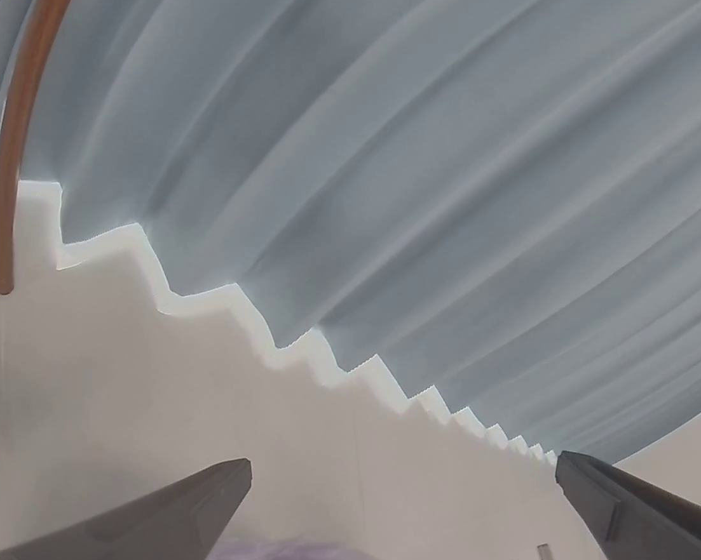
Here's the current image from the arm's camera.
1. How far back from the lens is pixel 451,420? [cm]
The depth is 90.3 centimetres.
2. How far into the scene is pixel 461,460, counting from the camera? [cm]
The camera is 81.5 centimetres from pixel 461,460.
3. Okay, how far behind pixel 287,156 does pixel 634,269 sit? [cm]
That's about 18.1 centimetres.
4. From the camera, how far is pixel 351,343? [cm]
66.1 centimetres.
